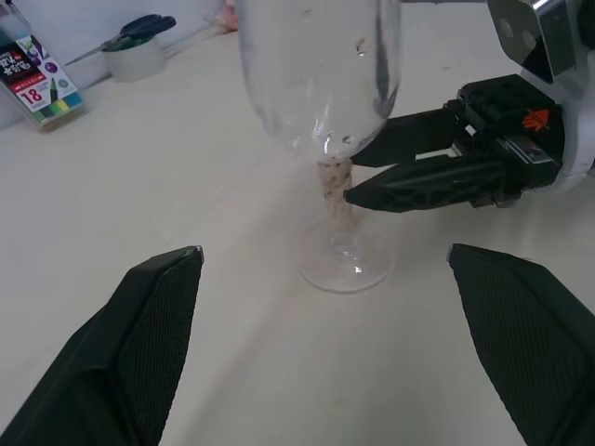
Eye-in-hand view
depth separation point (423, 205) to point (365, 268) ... 7 cm
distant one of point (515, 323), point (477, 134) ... point (477, 134)
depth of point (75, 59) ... 58 cm
